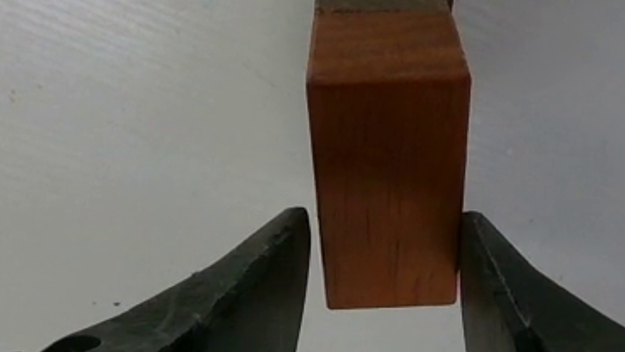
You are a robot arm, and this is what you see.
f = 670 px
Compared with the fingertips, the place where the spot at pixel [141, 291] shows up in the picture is lower.
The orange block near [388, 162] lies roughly 1.0 in from the fingertips.
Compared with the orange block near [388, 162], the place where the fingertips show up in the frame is lower.
